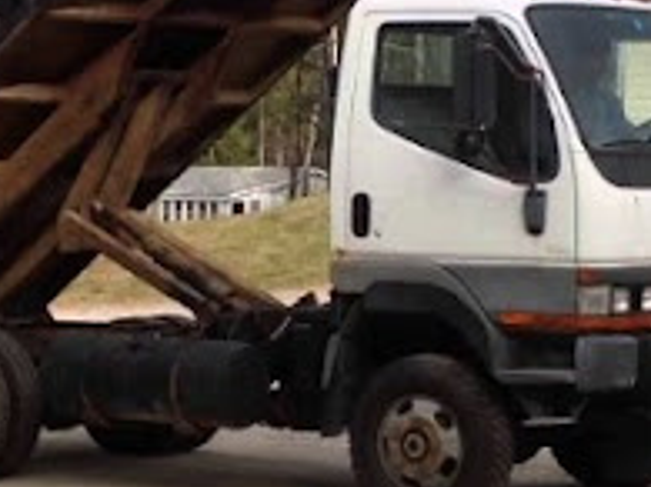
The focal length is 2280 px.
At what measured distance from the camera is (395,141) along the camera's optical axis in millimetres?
11154

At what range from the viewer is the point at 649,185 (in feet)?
34.8

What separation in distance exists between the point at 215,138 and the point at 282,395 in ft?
8.19

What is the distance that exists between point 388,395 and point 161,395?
5.14 feet

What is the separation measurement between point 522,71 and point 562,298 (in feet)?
3.49

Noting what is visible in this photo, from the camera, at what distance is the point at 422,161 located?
11019 mm

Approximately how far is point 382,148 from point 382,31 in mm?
591

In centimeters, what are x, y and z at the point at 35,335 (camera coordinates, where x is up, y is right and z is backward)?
(-52, -165, -1293)

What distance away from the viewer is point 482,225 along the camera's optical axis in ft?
35.4

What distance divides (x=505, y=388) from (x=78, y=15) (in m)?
2.92

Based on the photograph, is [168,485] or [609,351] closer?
[609,351]

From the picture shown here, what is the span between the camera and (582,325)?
1048cm

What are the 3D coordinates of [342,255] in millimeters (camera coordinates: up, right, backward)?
(-58, 82, -11348)

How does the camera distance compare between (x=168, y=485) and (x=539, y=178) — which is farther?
(x=168, y=485)

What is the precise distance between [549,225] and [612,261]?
34 centimetres

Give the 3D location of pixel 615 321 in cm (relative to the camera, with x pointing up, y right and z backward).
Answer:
(-36, 133, -1051)

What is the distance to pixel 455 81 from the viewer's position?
1080 centimetres

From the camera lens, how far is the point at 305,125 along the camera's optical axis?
2097 inches

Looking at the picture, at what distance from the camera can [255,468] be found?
45.2 ft

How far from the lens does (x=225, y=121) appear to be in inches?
539
